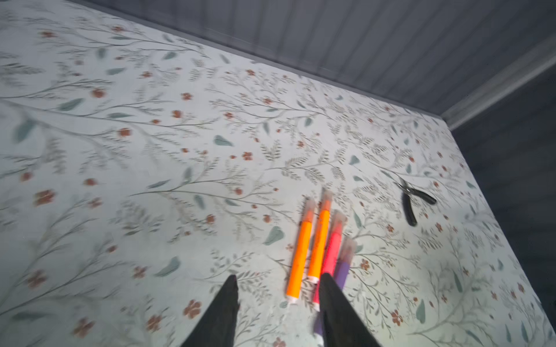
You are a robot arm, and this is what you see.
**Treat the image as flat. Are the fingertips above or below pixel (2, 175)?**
In the image, the fingertips are below pixel (2, 175).

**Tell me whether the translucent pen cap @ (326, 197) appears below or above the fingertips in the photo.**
The translucent pen cap @ (326, 197) appears above the fingertips in the photo.

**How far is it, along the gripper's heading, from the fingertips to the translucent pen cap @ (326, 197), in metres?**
Approximately 0.209 metres.

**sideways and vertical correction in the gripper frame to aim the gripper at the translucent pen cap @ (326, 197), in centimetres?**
Go 8.3 centimetres to the right and 8.9 centimetres down.

